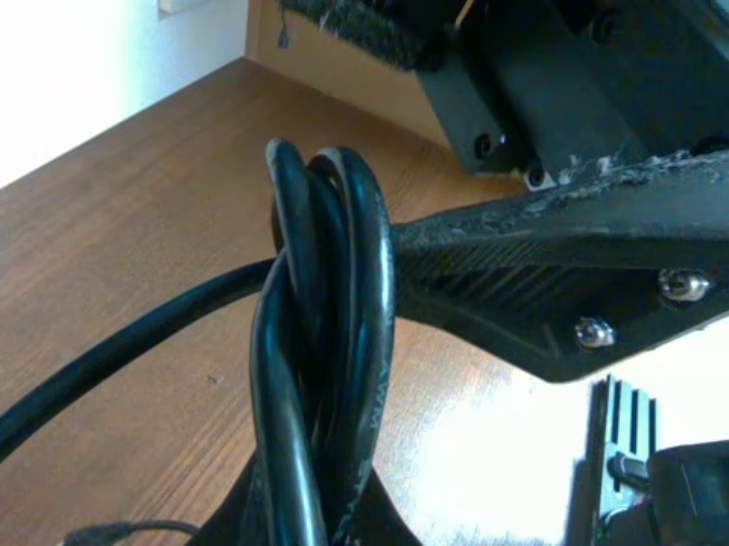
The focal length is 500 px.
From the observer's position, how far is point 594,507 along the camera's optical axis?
1.559 ft

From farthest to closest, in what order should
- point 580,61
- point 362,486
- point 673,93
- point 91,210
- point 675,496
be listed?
point 91,210 > point 675,496 > point 580,61 > point 673,93 > point 362,486

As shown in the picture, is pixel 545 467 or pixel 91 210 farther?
pixel 91 210

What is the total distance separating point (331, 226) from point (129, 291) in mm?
510

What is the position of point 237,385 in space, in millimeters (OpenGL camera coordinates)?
(-127, -113, -482)

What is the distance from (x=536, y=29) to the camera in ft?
0.463

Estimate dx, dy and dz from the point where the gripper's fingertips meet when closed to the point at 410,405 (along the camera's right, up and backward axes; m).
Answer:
(0.056, -0.105, -0.426)

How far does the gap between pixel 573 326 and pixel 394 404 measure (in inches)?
16.48

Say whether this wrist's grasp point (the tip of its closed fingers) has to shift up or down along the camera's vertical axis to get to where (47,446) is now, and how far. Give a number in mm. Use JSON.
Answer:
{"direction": "down", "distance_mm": 115}

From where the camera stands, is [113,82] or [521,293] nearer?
[521,293]

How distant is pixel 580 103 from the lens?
0.131m

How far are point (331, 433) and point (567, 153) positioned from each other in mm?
107

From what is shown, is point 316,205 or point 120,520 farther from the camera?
point 120,520

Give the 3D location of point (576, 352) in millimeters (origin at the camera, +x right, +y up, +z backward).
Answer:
(48, -18, -116)

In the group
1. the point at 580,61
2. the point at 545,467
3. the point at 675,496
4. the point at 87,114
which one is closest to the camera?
the point at 580,61

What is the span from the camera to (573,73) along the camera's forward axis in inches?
5.19

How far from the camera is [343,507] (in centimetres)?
6.3

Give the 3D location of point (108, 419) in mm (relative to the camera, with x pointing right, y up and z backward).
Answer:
(-231, -132, -425)

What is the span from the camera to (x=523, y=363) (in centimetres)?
12.1

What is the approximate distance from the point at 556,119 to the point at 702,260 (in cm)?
6.6

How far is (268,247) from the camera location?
0.619 m

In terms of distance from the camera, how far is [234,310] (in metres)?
0.540

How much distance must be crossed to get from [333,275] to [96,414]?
1.450 feet

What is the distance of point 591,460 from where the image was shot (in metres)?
0.532

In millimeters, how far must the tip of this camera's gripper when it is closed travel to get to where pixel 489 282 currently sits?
49

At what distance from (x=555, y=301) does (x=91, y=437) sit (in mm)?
432

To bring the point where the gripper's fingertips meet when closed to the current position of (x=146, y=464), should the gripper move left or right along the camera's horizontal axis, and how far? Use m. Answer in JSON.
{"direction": "left", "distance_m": 0.179}
